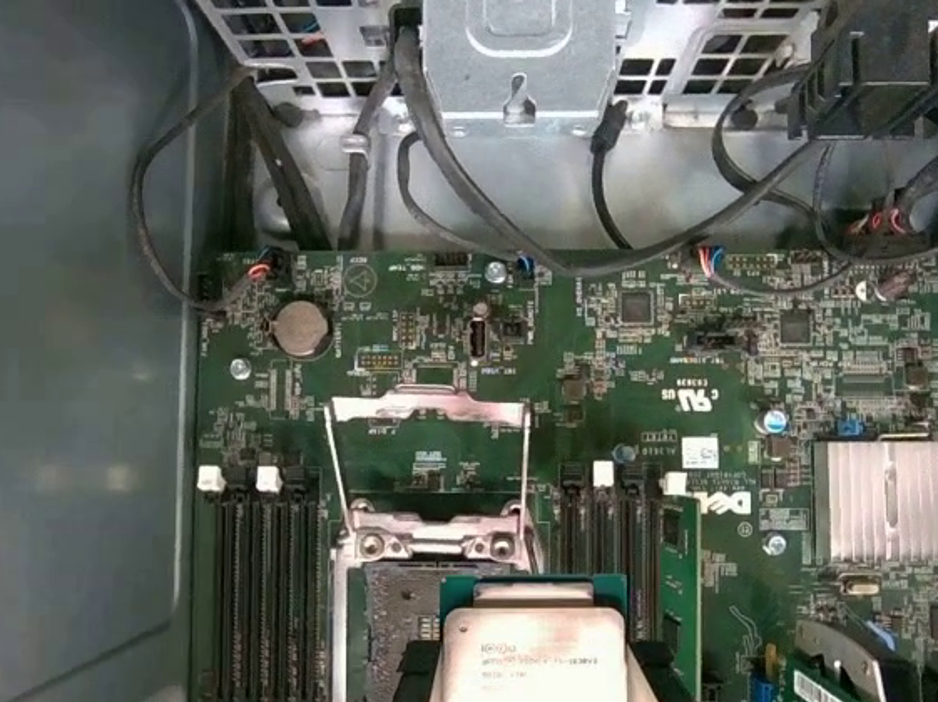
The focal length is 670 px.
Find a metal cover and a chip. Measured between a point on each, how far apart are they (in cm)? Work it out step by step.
Metal cover: at (885, 493), depth ~ 22.7 cm
Chip: at (636, 305), depth ~ 24.4 cm
Offset in the image plane ~ 10.7 cm
Depth offset = 24.4 - 22.7 = 1.7 cm
Distance = sqrt(offset in the image plane**2 + depth offset**2) = sqrt(10.7**2 + 1.7**2) = 10.8 cm
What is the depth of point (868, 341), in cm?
24.1
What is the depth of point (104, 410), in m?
0.195
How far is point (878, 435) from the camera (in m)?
0.238
